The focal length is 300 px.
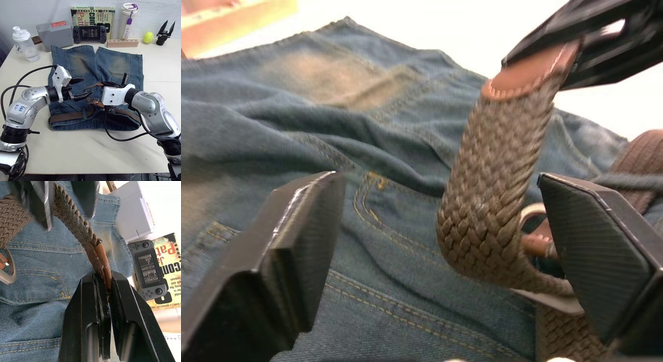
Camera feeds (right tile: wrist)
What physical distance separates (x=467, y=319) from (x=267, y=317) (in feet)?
0.458

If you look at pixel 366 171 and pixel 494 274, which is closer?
pixel 494 274

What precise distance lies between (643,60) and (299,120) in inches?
10.12

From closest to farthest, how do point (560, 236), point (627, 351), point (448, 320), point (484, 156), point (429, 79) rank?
1. point (627, 351)
2. point (560, 236)
3. point (484, 156)
4. point (448, 320)
5. point (429, 79)

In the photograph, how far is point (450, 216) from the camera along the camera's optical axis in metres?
0.111

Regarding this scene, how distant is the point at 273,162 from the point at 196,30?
0.310 meters

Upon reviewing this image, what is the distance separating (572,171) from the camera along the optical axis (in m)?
0.255

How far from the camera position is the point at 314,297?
0.241 ft

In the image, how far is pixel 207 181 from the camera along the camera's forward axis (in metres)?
0.233

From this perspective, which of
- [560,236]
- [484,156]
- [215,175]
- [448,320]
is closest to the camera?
[560,236]

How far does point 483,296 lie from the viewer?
0.596 ft

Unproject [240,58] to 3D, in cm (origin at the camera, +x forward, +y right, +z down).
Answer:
(37.7, -22.8, -15.7)

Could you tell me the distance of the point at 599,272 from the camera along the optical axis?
7.1 cm

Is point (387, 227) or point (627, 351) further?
point (387, 227)

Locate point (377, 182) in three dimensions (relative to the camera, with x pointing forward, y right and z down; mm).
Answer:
(237, -34, 1)

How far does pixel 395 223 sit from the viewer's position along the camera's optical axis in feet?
0.699

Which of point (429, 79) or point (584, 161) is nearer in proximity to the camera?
point (584, 161)

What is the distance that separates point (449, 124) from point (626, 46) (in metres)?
0.177

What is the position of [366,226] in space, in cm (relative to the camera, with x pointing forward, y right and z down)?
(21.0, -3.8, 3.2)

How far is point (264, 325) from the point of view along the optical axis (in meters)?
0.060

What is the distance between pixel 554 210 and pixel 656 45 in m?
0.101

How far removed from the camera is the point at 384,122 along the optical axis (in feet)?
0.968
